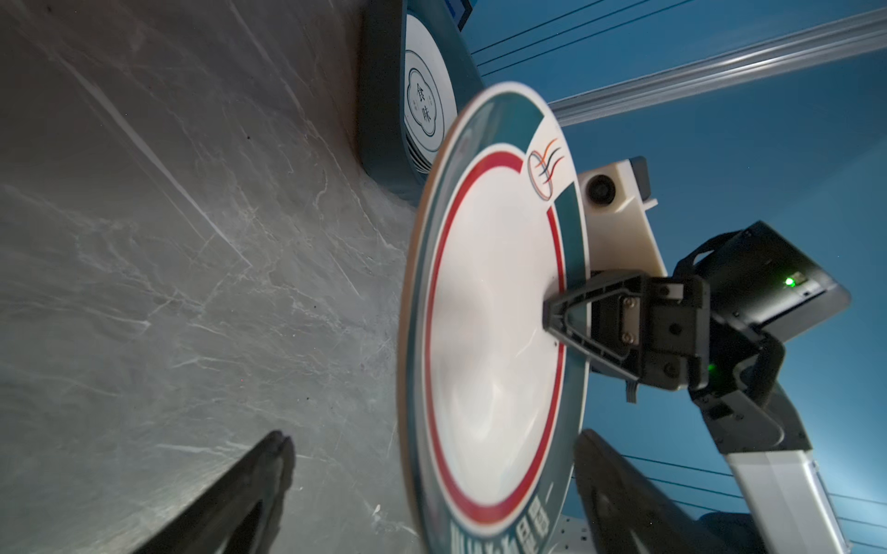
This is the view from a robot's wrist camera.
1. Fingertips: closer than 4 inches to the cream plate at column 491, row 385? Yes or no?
Yes.
